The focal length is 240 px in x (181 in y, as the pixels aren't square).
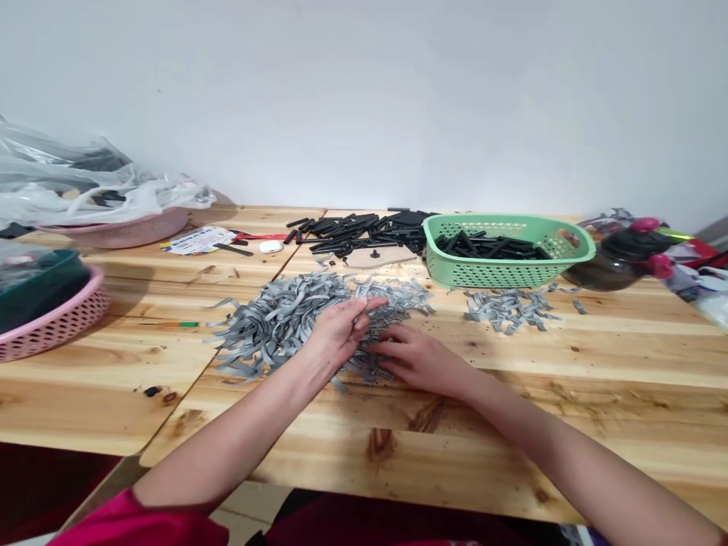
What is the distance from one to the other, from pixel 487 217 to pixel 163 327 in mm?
659

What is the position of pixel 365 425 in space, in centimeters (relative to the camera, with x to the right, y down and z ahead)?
(0.3, 23.9, 28.1)

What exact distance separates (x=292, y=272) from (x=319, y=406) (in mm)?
330

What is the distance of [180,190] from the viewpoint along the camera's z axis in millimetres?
609

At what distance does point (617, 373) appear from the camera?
30.6 cm

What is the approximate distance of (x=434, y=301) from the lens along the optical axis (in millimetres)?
428

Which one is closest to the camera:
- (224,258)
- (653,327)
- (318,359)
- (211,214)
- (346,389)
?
(318,359)

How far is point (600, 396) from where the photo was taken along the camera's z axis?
28.5 cm

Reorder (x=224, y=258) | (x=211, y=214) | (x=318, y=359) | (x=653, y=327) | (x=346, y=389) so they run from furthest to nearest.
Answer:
(x=211, y=214) > (x=224, y=258) > (x=653, y=327) > (x=346, y=389) > (x=318, y=359)

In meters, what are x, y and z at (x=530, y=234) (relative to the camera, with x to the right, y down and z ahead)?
(0.365, -0.110, 0.489)

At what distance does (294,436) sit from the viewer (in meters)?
0.28

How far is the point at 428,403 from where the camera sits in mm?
296

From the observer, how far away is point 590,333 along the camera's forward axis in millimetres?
360

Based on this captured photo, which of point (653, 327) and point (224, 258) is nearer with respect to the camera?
point (653, 327)

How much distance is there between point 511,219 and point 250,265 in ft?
1.92

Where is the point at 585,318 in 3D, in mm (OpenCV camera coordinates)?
(384, 106, 382)

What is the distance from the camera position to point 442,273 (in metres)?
0.43

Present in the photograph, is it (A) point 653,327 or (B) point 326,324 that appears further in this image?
(A) point 653,327

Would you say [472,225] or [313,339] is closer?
[313,339]

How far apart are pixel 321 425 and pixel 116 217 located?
642mm

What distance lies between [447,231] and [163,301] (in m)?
0.60

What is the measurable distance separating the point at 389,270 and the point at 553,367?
0.34 meters

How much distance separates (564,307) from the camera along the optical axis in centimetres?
40.3
